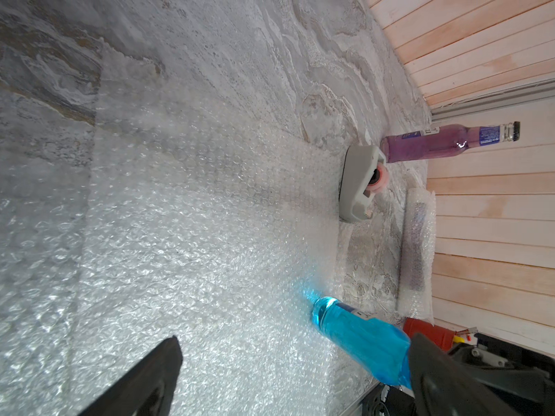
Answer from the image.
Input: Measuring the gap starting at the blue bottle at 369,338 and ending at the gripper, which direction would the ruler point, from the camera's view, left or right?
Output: left
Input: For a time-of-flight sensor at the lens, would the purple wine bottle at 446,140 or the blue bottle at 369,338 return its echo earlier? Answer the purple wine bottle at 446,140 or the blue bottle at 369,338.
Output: the blue bottle
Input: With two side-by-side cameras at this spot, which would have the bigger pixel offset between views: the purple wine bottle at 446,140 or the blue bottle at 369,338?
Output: the blue bottle
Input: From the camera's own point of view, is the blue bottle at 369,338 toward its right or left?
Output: right
